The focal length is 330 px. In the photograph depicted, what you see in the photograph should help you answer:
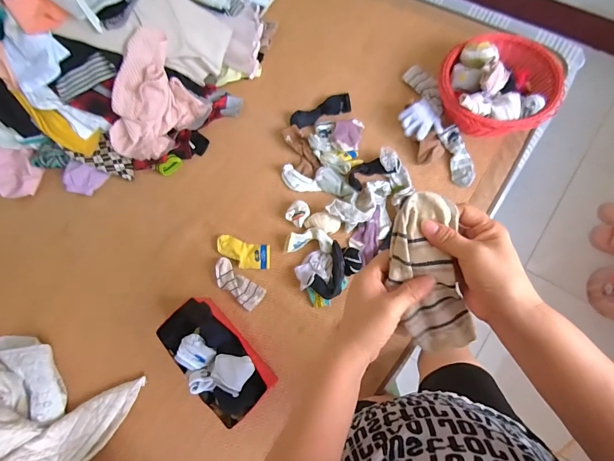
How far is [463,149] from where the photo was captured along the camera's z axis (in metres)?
0.83

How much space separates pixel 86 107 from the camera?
35.94 inches

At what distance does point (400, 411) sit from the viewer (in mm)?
397

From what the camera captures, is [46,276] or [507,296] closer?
[507,296]

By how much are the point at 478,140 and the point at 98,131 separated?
108.2 centimetres

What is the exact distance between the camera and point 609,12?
125.0 centimetres

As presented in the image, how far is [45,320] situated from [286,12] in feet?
3.67

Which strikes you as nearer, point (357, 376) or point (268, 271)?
point (357, 376)

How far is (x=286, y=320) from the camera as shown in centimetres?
83.1

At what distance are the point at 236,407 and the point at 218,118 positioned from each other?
768 mm

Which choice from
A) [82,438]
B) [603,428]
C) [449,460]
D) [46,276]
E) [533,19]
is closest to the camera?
[603,428]

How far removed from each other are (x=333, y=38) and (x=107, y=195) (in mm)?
837

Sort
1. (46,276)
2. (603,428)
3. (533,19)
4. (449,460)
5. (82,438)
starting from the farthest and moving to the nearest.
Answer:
(533,19) → (46,276) → (82,438) → (449,460) → (603,428)

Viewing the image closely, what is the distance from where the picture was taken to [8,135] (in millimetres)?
997

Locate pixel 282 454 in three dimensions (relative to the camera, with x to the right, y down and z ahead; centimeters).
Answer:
(-2.3, 21.2, 30.8)

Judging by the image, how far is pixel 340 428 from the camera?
0.33 metres

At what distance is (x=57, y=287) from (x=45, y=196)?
1.019ft

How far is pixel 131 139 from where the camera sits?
0.92 meters

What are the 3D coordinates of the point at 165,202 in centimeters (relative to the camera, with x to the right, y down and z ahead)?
(-42.1, -8.4, 97.2)

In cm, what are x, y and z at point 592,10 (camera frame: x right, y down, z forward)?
(111.0, -85.2, 126.3)

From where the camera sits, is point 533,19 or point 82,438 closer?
point 82,438

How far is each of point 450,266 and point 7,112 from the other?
121.6 cm

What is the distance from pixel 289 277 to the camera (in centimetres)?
84.8
